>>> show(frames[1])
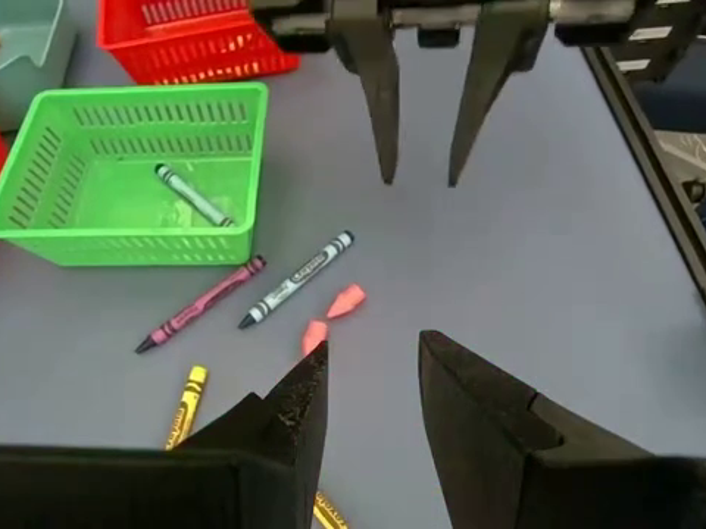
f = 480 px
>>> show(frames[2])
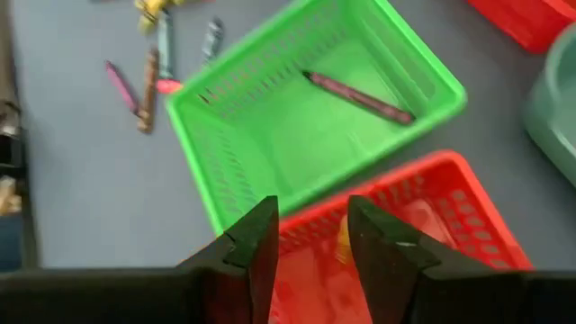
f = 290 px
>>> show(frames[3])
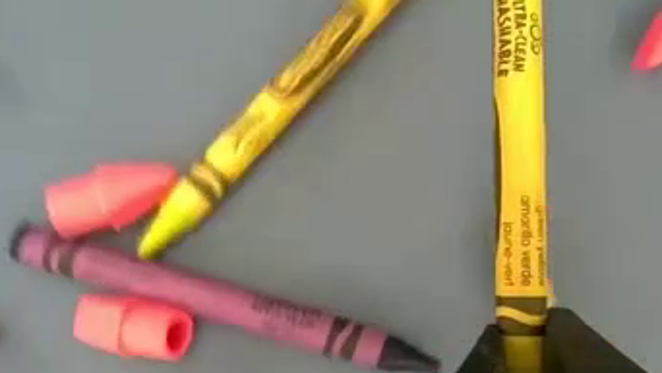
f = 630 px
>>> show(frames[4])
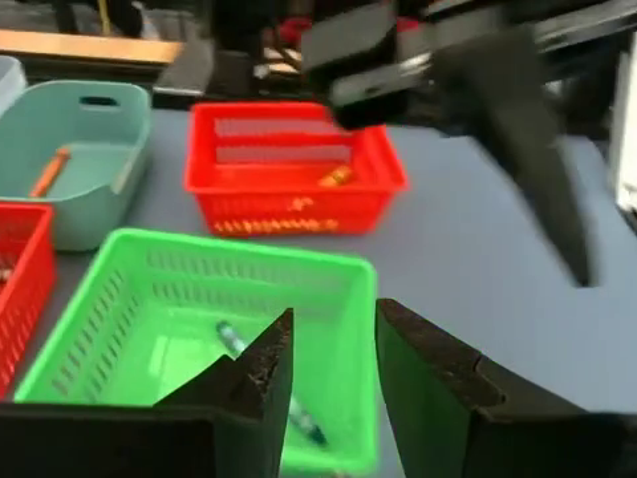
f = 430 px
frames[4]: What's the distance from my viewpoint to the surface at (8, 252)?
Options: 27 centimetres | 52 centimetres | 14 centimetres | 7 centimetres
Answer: 27 centimetres
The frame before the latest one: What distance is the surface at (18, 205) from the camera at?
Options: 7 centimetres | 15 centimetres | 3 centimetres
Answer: 15 centimetres
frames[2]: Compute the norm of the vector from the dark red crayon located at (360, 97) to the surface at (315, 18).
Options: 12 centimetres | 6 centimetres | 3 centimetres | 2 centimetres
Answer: 6 centimetres
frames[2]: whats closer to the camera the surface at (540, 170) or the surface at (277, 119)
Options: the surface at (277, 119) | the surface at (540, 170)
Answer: the surface at (540, 170)
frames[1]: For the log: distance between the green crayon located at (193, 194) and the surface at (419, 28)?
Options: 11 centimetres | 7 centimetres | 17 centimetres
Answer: 17 centimetres
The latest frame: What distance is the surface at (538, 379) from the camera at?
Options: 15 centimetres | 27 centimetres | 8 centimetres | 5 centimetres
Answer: 27 centimetres
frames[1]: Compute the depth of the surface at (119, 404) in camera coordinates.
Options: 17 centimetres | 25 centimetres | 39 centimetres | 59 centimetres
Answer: 25 centimetres
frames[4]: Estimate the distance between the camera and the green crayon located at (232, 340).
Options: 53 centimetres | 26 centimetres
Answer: 26 centimetres
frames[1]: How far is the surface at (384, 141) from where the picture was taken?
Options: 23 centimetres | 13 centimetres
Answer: 23 centimetres
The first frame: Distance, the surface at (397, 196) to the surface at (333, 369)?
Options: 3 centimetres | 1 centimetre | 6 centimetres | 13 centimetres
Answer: 13 centimetres
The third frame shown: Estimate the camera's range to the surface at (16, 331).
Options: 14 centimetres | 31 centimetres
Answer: 14 centimetres
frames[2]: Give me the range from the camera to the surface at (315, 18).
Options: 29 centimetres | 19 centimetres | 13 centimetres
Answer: 19 centimetres
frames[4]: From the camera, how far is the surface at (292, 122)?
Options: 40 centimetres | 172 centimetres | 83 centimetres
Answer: 40 centimetres
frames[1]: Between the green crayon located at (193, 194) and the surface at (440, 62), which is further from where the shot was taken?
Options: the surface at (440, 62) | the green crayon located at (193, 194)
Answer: the surface at (440, 62)
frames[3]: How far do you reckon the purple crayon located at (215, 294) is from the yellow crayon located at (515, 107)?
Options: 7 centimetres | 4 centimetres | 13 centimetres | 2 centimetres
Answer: 7 centimetres
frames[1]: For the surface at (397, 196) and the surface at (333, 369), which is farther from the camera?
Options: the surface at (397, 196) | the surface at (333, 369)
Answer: the surface at (397, 196)
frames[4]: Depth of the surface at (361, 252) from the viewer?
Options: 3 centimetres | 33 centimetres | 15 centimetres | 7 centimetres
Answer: 33 centimetres
